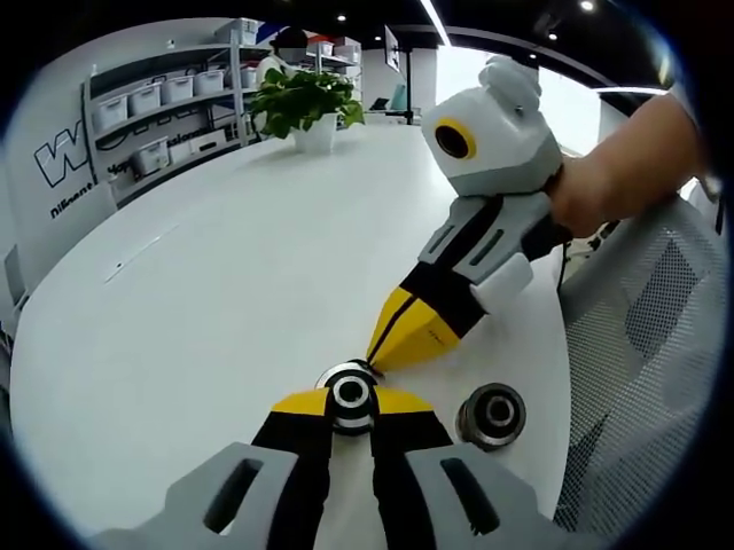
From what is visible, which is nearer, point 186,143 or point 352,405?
point 352,405

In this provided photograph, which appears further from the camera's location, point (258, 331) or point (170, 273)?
point (170, 273)

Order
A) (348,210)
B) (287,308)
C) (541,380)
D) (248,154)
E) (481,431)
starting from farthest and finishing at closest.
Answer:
(248,154)
(348,210)
(287,308)
(541,380)
(481,431)

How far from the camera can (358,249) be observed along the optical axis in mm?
262

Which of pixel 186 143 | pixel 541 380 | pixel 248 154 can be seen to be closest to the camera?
pixel 541 380

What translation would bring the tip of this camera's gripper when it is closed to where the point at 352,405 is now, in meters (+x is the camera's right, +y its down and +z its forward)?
(-0.010, 0.009, 0.002)

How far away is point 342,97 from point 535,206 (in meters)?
0.697

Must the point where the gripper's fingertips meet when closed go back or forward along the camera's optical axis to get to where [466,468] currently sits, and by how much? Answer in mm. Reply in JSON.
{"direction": "back", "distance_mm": 69}

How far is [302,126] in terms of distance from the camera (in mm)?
600

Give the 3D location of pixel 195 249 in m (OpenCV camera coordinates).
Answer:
(-0.237, -0.043, 0.281)

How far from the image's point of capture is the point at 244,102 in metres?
1.940

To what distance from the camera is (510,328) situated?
17.5cm

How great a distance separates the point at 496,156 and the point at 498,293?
0.230ft

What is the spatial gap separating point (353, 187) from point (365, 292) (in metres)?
0.266

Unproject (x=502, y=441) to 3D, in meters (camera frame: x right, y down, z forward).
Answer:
(0.077, 0.090, 0.096)

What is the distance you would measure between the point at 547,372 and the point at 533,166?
15.1 centimetres

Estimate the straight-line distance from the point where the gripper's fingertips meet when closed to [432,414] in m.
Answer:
0.045

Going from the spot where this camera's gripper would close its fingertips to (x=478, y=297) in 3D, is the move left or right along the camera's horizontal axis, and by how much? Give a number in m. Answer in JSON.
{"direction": "right", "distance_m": 0.048}

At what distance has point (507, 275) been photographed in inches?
3.75

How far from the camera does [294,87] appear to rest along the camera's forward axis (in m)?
0.542

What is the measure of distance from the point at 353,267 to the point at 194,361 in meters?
0.171

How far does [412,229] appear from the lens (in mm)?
292

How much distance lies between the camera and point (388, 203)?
0.354 meters

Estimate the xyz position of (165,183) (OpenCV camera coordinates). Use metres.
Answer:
(-0.823, -0.398, 0.698)

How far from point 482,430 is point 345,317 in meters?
0.129

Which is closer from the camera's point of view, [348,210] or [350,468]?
[350,468]

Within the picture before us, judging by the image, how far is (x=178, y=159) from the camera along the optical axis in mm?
1533
